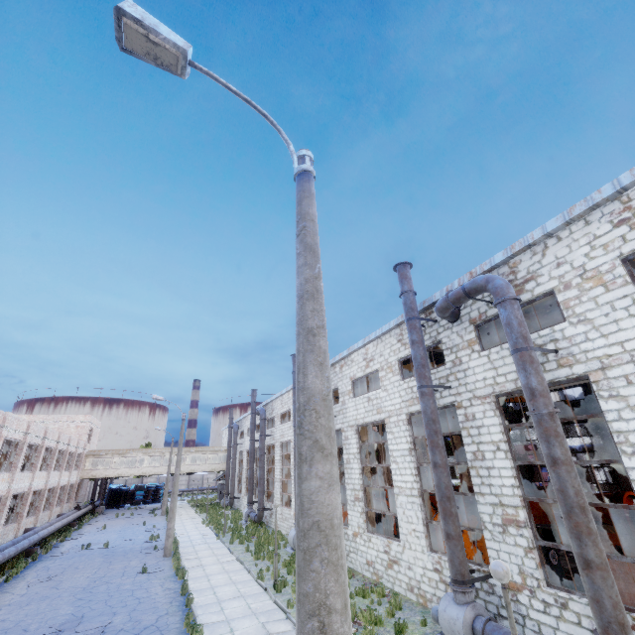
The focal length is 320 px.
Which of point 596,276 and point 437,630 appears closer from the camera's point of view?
point 596,276

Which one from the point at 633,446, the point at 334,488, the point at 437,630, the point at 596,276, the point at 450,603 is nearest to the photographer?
the point at 334,488

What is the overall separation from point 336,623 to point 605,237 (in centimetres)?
1046

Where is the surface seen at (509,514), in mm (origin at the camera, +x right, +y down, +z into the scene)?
(5806, 5956, 9602)

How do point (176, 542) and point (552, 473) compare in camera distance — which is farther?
point (176, 542)

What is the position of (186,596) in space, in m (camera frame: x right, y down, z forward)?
(-5.81, 12.34, 14.03)

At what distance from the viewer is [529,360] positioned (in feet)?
27.9

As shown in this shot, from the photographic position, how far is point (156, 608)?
13.0 m

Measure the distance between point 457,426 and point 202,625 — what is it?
28.4m

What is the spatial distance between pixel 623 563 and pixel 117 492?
197 feet

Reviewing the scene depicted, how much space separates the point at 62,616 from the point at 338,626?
1775cm

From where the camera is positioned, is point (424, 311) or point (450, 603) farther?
point (424, 311)

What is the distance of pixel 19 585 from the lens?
1655 cm

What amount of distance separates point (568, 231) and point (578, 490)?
268 inches

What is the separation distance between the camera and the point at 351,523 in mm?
17062

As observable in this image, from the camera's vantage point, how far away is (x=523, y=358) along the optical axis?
8.59 metres

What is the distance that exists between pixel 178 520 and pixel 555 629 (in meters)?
36.8

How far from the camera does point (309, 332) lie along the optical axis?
3.11 meters

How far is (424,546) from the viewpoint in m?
12.4

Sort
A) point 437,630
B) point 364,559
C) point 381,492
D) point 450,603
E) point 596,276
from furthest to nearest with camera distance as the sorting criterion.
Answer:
point 381,492 → point 364,559 → point 437,630 → point 450,603 → point 596,276

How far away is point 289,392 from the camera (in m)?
28.6

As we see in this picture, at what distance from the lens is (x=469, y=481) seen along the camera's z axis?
31359 mm

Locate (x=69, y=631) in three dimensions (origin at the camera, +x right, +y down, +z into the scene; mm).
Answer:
(-8948, 11351, 11477)
